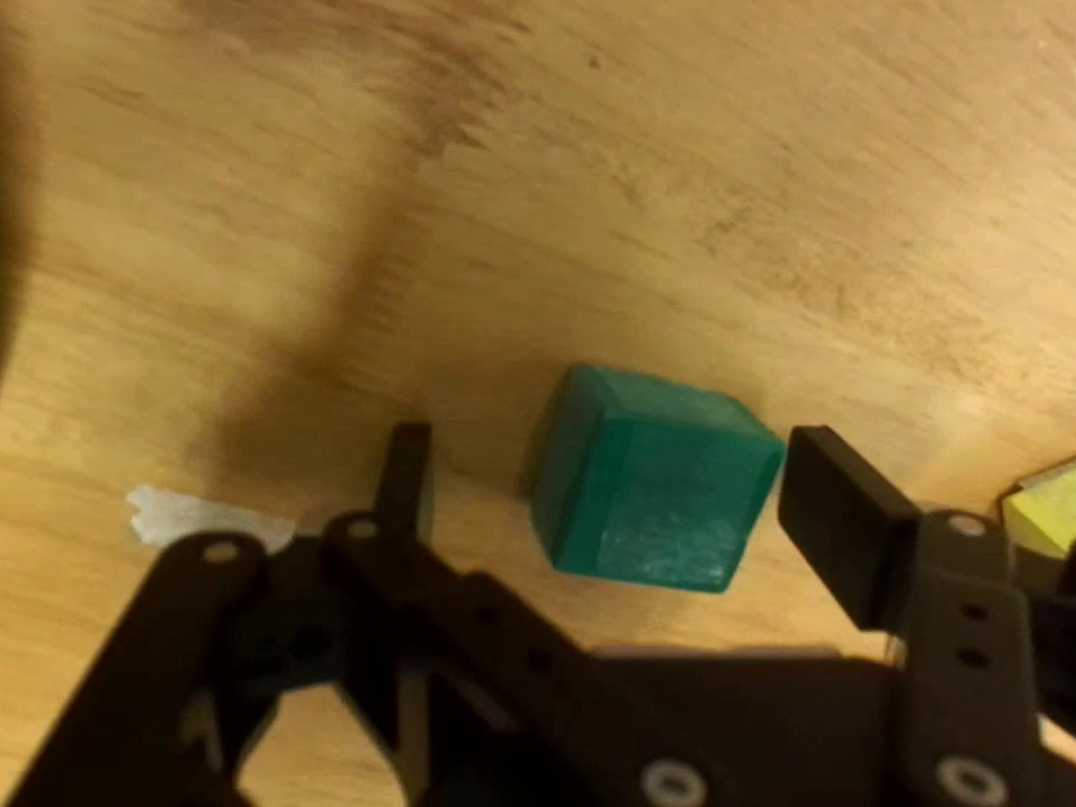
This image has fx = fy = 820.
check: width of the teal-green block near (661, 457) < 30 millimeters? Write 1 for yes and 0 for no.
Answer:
0
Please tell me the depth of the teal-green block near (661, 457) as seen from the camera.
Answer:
145 millimeters from the camera.
